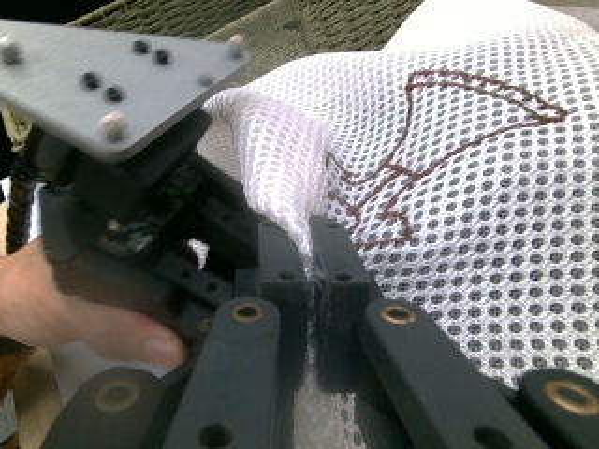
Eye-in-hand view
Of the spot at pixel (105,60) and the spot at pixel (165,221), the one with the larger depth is the spot at pixel (165,221).
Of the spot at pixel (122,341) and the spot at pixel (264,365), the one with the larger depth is the spot at pixel (122,341).
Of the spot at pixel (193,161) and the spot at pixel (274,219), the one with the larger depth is the spot at pixel (193,161).
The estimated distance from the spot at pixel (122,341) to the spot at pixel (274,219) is 0.089 metres.
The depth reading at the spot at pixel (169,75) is 0.108 metres.
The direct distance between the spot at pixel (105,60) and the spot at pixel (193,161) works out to 0.058 metres.
